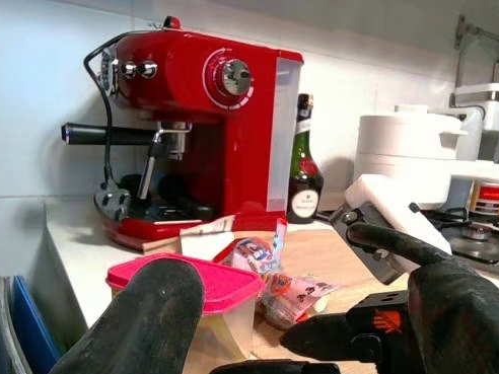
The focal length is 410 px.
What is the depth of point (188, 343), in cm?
9.2
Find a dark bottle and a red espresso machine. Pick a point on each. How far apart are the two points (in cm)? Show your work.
Dark bottle: pixel (306, 179), depth ≈ 76.3 cm
Red espresso machine: pixel (218, 96), depth ≈ 52.0 cm
Difference across the image ≈ 15.0 cm
Depth difference = 76.3 - 52.0 = 24.3 cm
Straight-line distance = sqrt(difference across the image^2 + depth difference^2) = sqrt(15.0^2 + 24.3^2) = 28.6 cm
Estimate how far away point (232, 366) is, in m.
0.20
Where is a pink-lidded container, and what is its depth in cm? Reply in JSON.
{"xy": [231, 289], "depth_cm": 24.9}
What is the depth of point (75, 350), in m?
0.06
